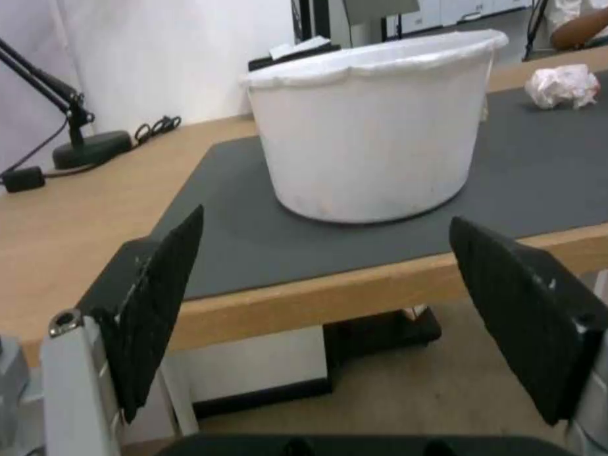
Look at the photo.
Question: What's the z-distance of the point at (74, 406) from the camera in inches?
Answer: 2.5

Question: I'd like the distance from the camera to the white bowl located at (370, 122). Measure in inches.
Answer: 8.7

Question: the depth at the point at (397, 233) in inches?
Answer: 9.9

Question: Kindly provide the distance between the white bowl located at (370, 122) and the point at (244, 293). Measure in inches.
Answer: 5.0

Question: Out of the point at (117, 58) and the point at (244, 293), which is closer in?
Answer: point at (244, 293)

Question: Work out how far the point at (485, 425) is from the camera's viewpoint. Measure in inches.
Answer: 38.2

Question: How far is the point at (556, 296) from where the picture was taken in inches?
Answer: 3.1

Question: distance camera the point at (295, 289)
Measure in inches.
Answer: 8.9

